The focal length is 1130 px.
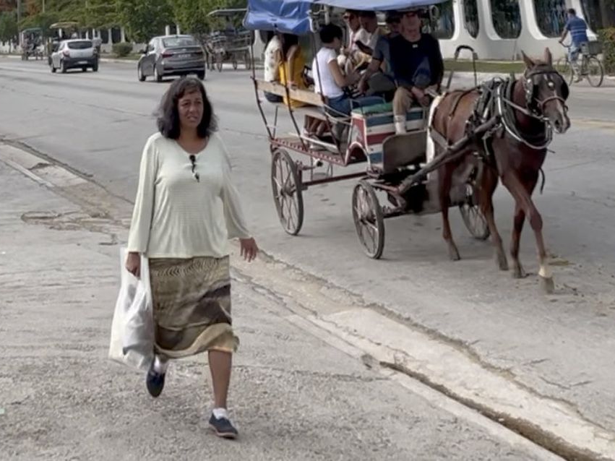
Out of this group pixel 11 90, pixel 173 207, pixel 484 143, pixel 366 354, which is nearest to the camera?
pixel 173 207

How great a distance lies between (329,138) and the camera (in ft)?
37.5

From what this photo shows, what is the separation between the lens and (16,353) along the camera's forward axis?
23.4 feet

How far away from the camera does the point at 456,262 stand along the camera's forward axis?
9.71 m

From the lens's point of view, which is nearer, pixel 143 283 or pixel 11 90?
pixel 143 283

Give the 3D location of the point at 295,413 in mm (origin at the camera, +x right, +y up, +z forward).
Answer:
(-66, -983, 6058)

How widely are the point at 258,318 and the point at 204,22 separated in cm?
5180

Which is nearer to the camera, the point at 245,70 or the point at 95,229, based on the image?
the point at 95,229

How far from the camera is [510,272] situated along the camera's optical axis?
29.9ft

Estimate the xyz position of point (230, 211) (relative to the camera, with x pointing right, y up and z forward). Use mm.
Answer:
(-399, 100, 5881)

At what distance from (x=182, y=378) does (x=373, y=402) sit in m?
1.18

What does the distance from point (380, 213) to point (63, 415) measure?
4.35 meters

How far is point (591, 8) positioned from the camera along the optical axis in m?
38.0

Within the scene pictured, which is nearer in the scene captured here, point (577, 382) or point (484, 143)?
point (577, 382)

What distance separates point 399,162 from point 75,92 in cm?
2943

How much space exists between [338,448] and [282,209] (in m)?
6.30

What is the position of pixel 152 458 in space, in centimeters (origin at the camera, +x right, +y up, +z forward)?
(-75, -110, 544)

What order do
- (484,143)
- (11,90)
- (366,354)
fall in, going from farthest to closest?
1. (11,90)
2. (484,143)
3. (366,354)

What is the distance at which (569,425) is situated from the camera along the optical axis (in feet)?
19.2

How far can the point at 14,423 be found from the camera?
19.4ft

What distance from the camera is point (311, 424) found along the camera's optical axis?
5.89m

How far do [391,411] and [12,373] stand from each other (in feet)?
7.58

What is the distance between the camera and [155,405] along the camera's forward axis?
6174 millimetres
